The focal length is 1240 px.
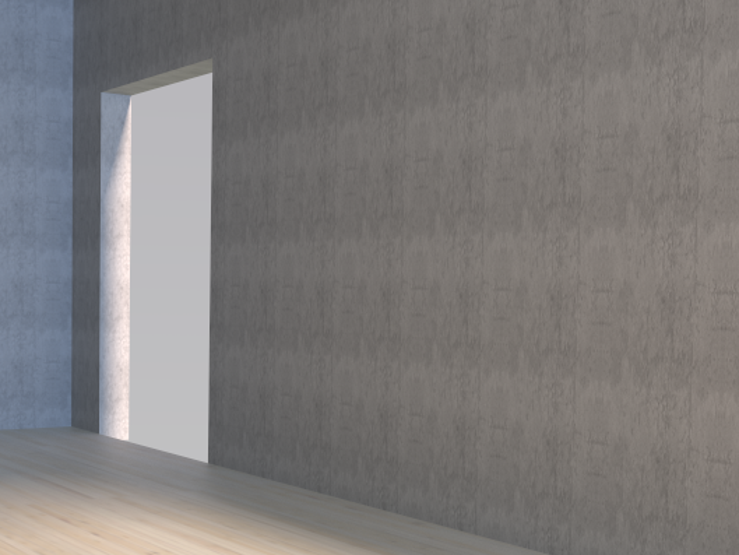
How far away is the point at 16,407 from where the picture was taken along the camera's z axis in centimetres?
768

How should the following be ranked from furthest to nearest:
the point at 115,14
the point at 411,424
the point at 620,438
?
the point at 115,14 > the point at 411,424 > the point at 620,438

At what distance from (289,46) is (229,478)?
2018 millimetres

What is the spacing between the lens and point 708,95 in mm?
3726

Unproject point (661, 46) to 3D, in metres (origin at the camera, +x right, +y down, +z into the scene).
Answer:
(0.90, -0.71, 3.89)

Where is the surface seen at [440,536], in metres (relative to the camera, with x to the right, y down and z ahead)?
(0.26, 0.95, 4.52)

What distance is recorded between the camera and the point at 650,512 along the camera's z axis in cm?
385

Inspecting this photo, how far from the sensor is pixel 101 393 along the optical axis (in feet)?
24.7

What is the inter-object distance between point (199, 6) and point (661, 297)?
3.50 meters

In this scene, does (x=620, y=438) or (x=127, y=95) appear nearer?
(x=620, y=438)

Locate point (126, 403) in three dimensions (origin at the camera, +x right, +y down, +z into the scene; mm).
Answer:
(-1498, 776, 7612)

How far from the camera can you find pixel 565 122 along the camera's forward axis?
4.23 m

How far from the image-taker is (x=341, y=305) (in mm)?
5333

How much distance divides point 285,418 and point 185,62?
2077 millimetres

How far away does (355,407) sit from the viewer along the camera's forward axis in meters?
5.23

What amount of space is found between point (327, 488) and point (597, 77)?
2.24 m

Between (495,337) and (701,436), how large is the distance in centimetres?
100

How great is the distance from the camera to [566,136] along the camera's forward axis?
4223 mm

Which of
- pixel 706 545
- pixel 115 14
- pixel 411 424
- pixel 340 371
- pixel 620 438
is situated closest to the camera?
pixel 706 545

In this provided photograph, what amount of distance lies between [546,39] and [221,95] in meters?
2.38

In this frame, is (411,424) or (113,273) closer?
(411,424)

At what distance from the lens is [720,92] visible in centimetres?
369
